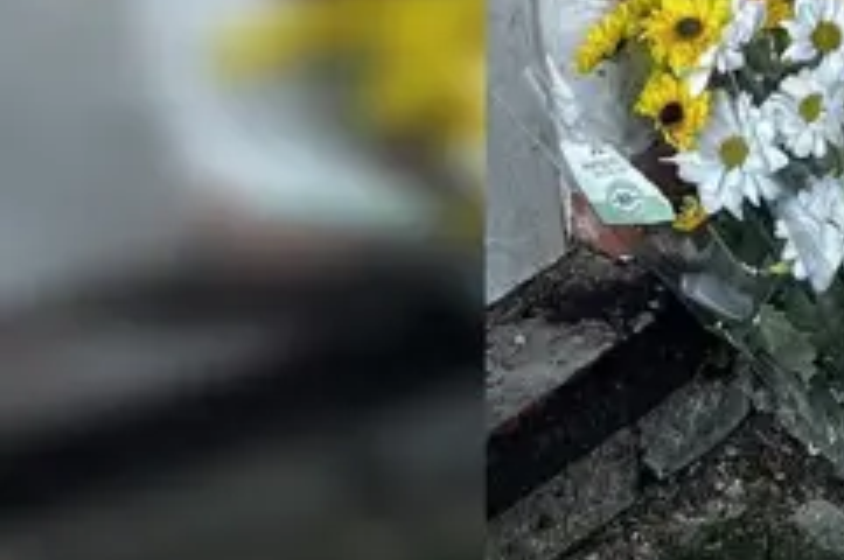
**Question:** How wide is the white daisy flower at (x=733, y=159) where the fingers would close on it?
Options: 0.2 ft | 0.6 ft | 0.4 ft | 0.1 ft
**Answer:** 0.2 ft

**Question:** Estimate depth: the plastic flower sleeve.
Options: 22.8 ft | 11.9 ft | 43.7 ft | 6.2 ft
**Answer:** 6.2 ft

